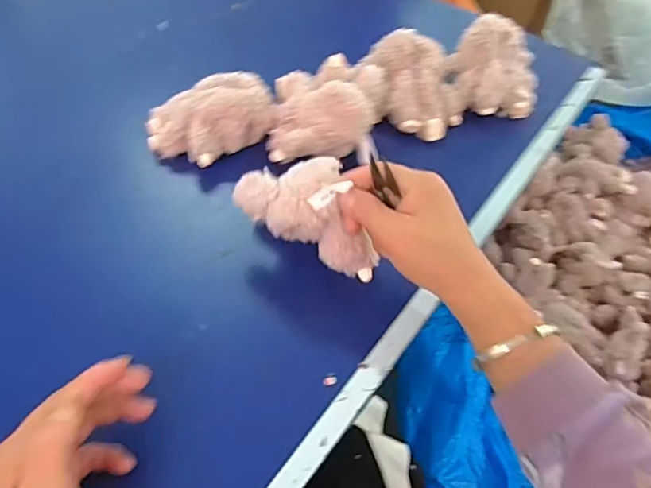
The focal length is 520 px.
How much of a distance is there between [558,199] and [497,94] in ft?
1.872

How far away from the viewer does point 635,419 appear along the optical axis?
1.164 feet

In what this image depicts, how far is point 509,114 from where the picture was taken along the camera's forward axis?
0.609 metres

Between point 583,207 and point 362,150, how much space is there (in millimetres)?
679

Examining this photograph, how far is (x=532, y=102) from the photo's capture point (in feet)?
1.994

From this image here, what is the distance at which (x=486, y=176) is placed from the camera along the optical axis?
0.578 m

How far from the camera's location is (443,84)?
23.30 inches

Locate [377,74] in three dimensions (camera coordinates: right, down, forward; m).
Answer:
(0.053, -0.174, 0.538)

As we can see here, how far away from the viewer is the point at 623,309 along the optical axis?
0.935m

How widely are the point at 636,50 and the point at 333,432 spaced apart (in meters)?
1.156

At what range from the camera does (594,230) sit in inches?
41.02

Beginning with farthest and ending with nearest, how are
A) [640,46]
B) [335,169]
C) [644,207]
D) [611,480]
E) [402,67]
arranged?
[640,46]
[644,207]
[402,67]
[335,169]
[611,480]

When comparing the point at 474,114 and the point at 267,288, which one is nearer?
the point at 267,288

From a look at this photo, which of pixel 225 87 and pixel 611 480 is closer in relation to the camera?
pixel 611 480

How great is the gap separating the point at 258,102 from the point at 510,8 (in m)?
1.109

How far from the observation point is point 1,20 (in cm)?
69.1

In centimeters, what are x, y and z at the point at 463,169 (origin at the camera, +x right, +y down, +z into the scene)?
(15.2, -8.3, 58.8)

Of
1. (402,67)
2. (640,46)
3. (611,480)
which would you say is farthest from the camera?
(640,46)

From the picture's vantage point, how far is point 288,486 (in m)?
0.368

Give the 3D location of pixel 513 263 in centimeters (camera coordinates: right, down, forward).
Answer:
(36.9, 3.8, 104.3)

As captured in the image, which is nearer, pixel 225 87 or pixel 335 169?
pixel 335 169

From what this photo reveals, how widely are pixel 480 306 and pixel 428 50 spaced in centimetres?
33.2

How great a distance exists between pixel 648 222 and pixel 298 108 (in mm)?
842
